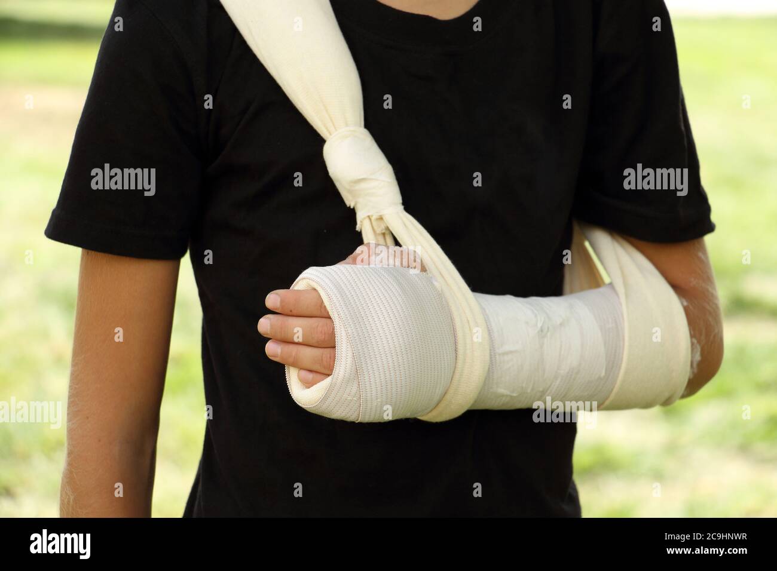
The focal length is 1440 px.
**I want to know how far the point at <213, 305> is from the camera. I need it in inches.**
38.0 in

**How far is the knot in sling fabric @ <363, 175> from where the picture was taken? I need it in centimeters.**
90.0 cm

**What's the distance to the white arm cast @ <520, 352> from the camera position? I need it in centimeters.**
95.0 cm

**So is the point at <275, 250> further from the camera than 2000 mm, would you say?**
nope

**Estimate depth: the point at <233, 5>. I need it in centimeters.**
89.5 cm

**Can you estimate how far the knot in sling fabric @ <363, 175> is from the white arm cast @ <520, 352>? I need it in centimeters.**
16.0 cm

